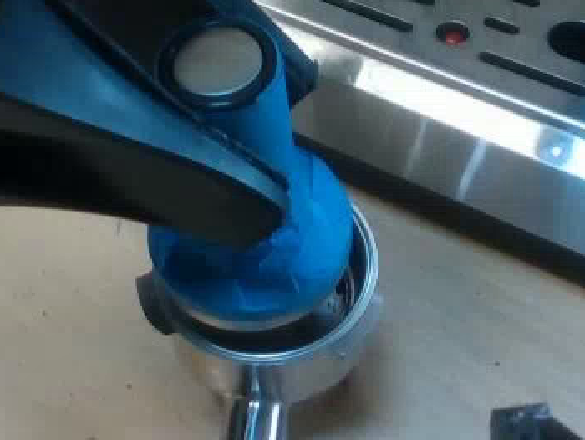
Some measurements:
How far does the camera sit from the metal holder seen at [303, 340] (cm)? 25.4 cm.
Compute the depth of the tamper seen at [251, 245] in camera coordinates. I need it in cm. 21.6 cm, roughly.
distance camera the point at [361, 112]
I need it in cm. Depth: 33.2 cm.
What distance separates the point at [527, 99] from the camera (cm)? 31.4 cm or so.
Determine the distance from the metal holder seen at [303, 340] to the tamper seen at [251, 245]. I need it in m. roughly 0.047 m
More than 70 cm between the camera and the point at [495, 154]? nope
